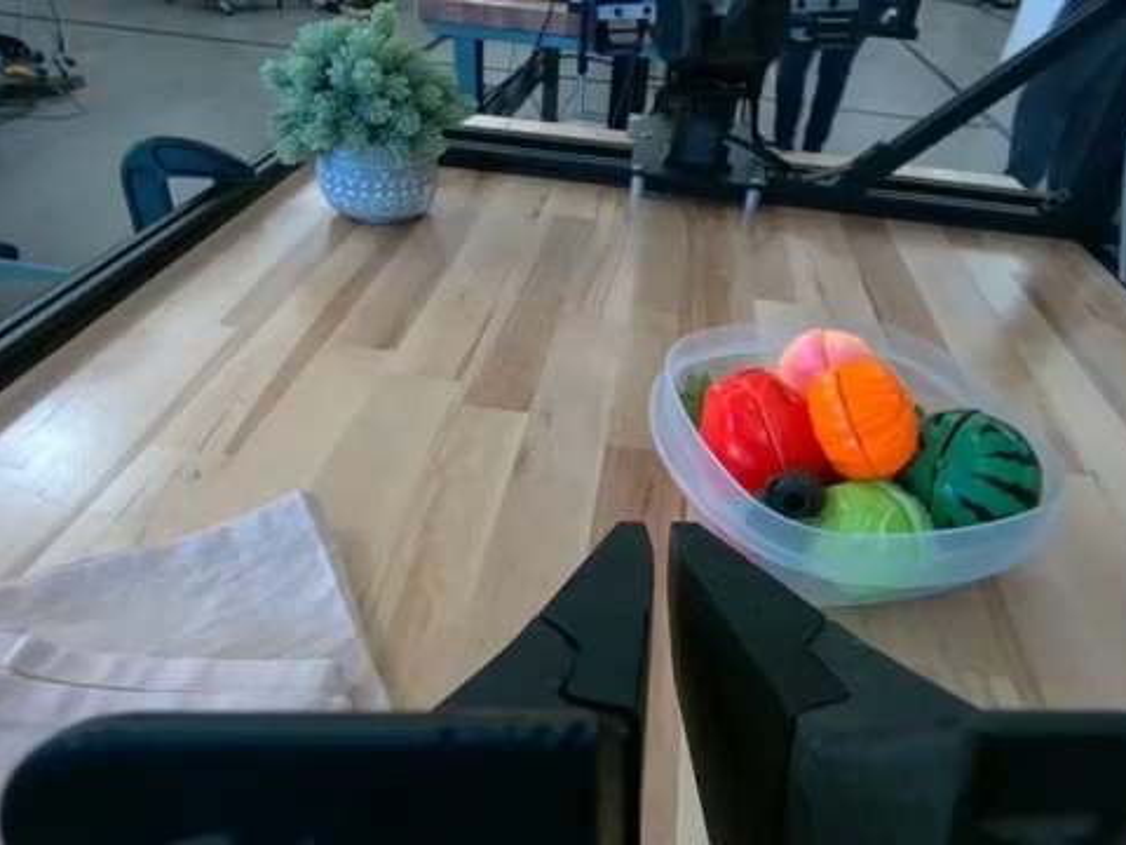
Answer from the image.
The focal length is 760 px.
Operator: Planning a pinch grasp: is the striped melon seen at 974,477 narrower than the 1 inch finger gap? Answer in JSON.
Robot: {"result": false}
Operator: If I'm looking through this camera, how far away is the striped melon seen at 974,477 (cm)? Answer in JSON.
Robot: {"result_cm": 31.0}
